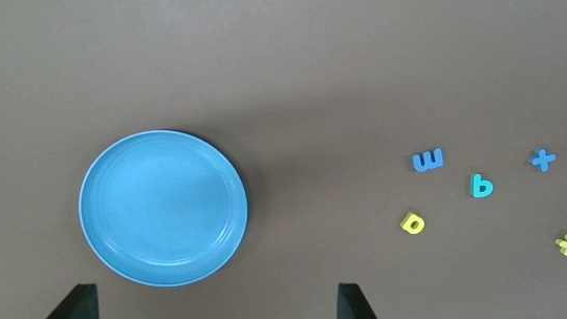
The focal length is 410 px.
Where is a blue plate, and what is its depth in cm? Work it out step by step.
Pixel: (162, 207)
Opposite edges: (79, 208), (246, 208)
Span in the image = 246 − 79 = 167 px
Real span ≈ 19.7 cm
Depth = focal length × real span ÷ span in the image = 410 × 19.7 ÷ 167 = 48.4 cm
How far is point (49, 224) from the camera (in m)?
0.502
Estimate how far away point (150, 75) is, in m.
0.468
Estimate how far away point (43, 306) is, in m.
0.526
